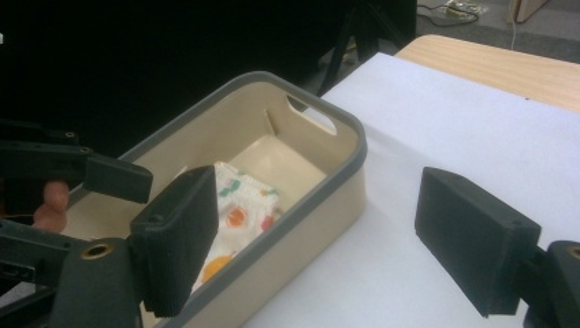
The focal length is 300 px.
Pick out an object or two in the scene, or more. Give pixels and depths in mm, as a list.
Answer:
- cloth (242, 204): 298 mm
- bin (322, 205): 222 mm

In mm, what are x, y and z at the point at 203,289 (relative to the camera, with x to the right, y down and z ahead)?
(-53, 78, 183)

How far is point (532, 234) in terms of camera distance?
0.214 feet

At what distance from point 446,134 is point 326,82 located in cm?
120.4

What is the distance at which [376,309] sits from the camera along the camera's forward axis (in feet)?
0.739

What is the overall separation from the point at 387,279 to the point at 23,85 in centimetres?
99.0

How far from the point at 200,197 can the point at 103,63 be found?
0.995 metres

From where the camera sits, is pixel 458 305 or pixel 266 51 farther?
pixel 266 51

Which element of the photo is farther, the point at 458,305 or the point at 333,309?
the point at 333,309

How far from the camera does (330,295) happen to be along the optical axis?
24.2cm

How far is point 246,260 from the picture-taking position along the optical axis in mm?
191

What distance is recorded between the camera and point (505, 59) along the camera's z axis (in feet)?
1.248

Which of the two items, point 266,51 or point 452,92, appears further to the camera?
point 266,51

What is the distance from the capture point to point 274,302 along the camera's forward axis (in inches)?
9.94

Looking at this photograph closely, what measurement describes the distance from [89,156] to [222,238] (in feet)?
0.477

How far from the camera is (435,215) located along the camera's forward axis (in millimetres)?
90

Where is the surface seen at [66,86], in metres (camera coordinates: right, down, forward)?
(-0.631, -0.219, 0.835)

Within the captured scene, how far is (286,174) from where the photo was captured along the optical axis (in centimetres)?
33.8
